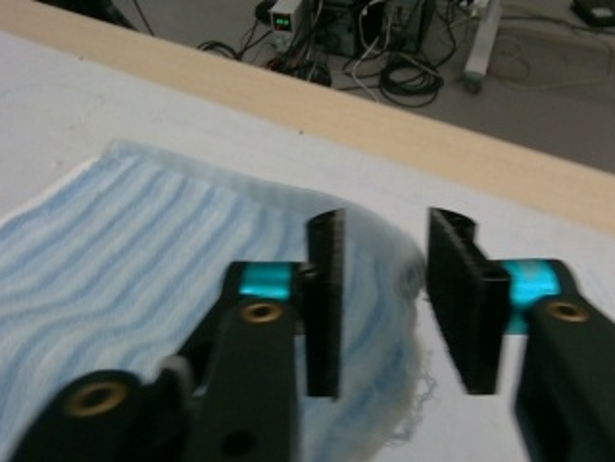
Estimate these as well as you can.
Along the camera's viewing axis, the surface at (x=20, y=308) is 20.5 centimeters out.
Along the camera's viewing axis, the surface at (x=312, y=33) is 152.8 centimeters out.
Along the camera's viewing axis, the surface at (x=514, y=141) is 121.4 centimeters out.
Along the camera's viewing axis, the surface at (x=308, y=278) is 8.0 centimeters out.
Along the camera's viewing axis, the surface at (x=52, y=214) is 24.0 centimeters out.
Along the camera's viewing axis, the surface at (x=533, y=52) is 150.0 centimeters out.
